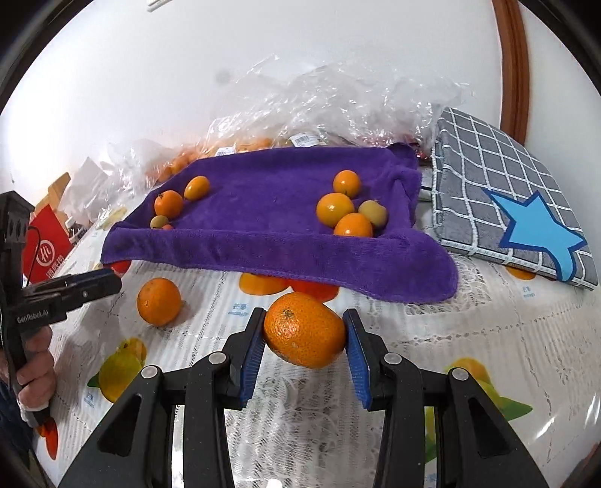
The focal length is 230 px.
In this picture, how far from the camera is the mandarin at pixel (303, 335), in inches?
I'd say 3.9 in.

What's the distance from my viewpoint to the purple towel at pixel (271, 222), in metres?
I'd say 0.240 m.

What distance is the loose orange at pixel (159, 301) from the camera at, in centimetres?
Depth: 15.0 cm.

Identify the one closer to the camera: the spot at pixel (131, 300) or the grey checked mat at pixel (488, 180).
Going with the spot at pixel (131, 300).

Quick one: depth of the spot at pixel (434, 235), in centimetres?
About 19.5 cm.

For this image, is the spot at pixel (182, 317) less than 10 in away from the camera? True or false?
true

